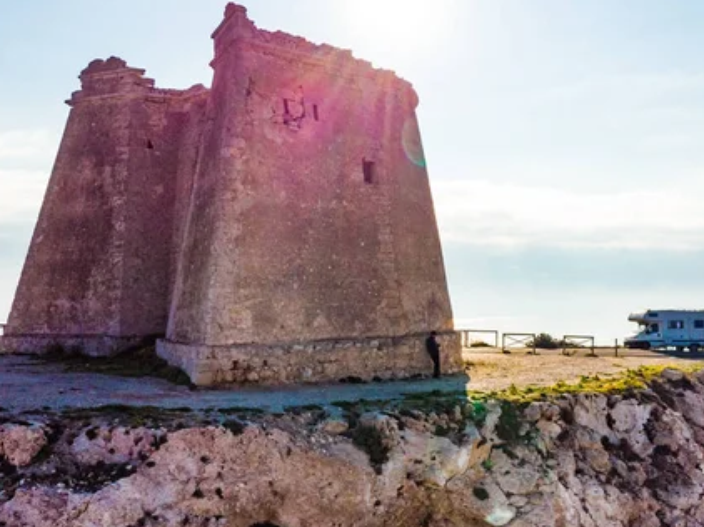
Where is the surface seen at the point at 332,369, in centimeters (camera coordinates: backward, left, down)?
(-1686, 48, 270)

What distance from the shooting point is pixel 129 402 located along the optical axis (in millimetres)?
12641

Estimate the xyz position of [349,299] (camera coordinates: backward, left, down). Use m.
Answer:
(-17.67, 0.06, 0.95)

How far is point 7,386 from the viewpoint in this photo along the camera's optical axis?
46.5 ft

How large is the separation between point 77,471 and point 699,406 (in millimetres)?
15460

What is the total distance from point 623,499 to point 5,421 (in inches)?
448

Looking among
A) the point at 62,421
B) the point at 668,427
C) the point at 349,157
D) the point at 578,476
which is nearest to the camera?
the point at 62,421

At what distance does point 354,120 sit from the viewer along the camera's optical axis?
1937cm

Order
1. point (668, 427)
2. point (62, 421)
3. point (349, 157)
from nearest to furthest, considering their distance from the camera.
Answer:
point (62, 421) → point (668, 427) → point (349, 157)

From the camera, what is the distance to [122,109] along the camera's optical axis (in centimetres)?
2148

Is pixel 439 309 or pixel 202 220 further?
pixel 439 309

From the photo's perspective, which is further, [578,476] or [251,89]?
[251,89]

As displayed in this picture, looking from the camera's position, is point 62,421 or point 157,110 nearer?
point 62,421

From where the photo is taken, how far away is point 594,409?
1486 centimetres

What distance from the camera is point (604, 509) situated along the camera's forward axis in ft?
41.9

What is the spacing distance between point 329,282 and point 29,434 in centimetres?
869

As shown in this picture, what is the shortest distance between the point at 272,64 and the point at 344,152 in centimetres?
311

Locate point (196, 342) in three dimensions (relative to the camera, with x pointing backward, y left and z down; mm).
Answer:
(-15851, 3703, 1877)

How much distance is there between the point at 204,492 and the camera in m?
10.1

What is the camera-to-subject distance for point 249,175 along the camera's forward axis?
54.5ft

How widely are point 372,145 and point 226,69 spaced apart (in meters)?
4.71

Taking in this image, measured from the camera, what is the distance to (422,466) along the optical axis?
1173 centimetres

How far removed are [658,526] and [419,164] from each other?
516 inches
